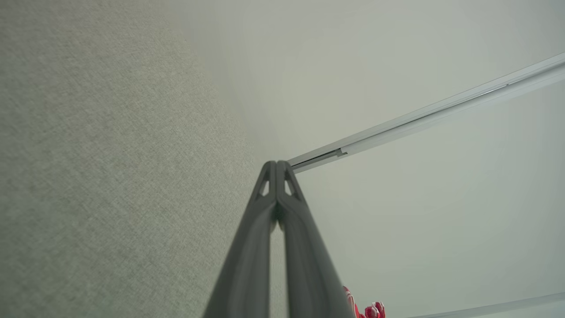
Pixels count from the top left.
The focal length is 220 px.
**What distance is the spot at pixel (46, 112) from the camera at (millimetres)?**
138 mm.

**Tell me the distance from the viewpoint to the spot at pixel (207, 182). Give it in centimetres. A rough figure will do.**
25 cm.

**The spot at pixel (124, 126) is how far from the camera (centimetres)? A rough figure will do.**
18 cm.

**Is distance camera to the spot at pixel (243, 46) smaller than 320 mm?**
No.

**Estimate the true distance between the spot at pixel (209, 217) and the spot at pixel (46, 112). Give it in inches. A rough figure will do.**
6 in.

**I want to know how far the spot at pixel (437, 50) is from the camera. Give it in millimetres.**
567 mm.

